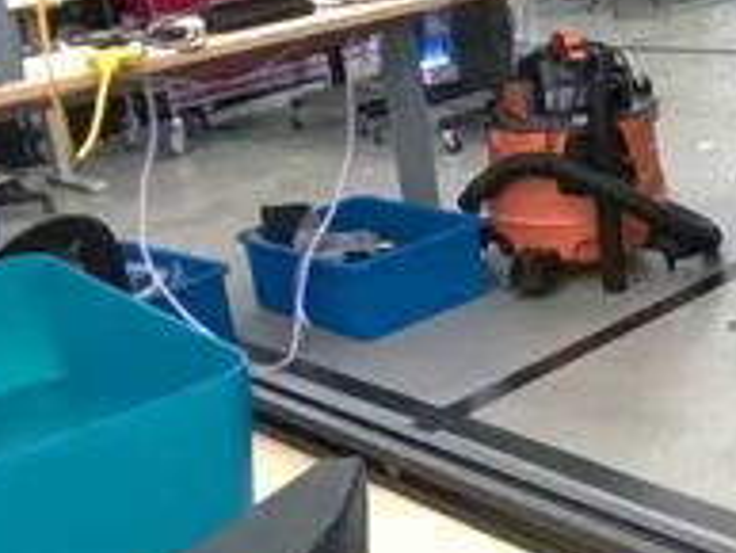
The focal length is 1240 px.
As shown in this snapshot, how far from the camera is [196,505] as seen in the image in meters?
0.474

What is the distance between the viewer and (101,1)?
12.334 feet

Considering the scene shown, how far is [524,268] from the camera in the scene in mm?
2909

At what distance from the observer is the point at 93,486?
0.451 metres

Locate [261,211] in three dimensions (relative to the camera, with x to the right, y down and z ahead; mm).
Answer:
(-261, -164, 3202)

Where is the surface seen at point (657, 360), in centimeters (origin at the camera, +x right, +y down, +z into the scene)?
(59.3, 17.0, 248.2)

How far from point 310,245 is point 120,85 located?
78.7cm

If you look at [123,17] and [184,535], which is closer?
[184,535]

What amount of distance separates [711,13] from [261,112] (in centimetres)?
189.9

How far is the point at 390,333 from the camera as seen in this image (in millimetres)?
2835

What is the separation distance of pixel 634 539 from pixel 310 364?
7.800ft

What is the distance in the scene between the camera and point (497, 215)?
2931mm

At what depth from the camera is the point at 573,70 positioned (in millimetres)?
2759

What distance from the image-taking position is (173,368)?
21.68 inches

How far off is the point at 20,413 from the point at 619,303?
7.484 ft

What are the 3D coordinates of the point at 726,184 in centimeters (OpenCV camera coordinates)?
(101.8, -26.0, 343.7)

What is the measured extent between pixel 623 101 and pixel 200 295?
108.1 cm

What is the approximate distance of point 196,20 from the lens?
8.891ft

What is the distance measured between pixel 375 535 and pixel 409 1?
8.460ft
